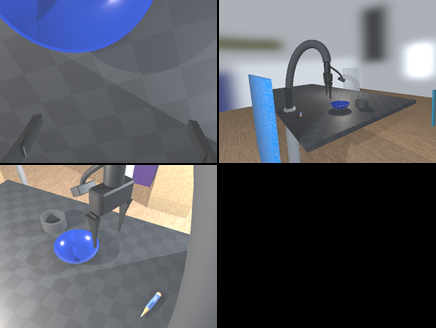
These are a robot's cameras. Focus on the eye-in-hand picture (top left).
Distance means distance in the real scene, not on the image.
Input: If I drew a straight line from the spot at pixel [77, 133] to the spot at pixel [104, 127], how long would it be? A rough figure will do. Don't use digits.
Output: four centimetres
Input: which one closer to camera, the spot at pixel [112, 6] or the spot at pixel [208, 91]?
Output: the spot at pixel [112, 6]
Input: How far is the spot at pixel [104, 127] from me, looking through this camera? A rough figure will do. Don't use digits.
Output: twenty-nine centimetres
